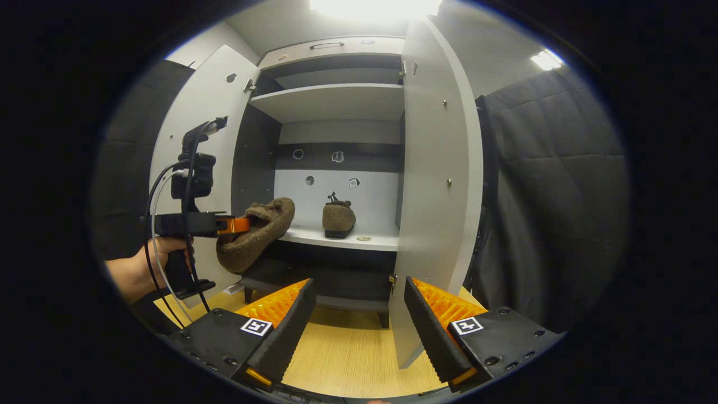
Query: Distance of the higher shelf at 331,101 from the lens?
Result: 467 mm or so.
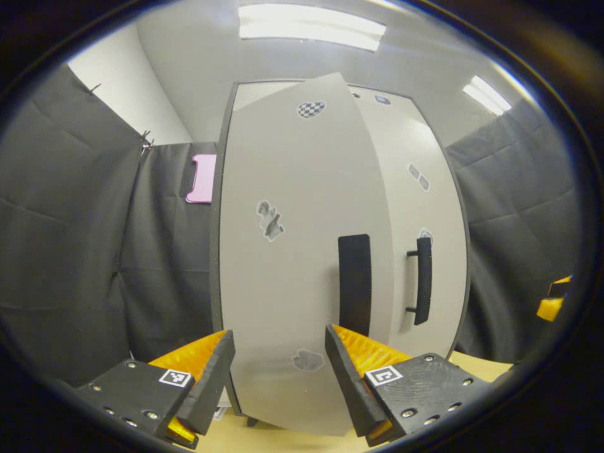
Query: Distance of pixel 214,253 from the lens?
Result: 314 mm or so.
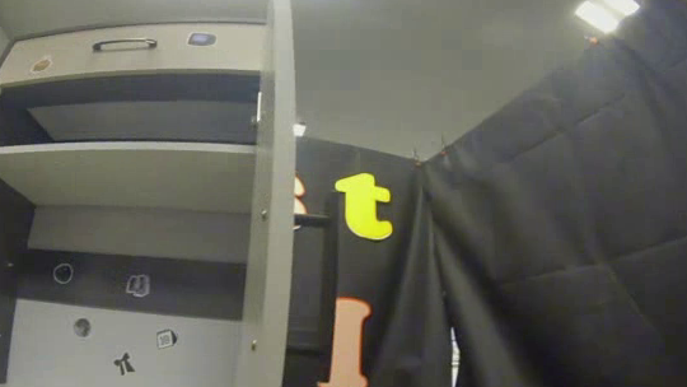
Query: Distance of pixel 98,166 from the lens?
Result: 570 mm or so.
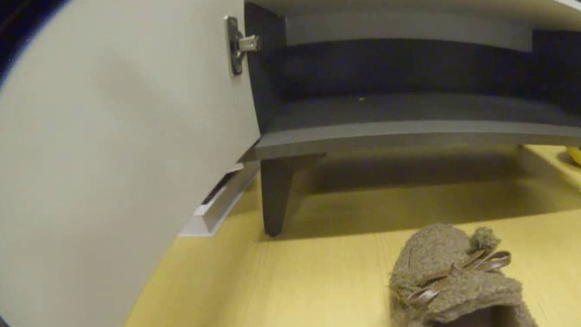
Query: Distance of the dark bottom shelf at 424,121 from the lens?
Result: 248 mm or so.
